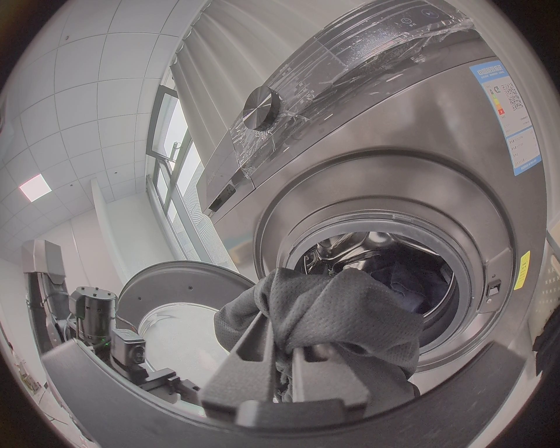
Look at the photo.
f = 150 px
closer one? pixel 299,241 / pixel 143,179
Looking at pixel 299,241 and pixel 143,179, what sits nearer the lens is pixel 299,241.

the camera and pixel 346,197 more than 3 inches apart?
yes

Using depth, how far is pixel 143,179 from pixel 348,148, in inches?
Measured in 3D, the distance from pixel 143,179 to pixel 348,148 is 169.6 inches.

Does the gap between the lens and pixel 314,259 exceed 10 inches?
yes

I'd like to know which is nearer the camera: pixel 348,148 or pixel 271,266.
Of pixel 348,148 and pixel 271,266, the one in front from the camera's view is pixel 348,148.

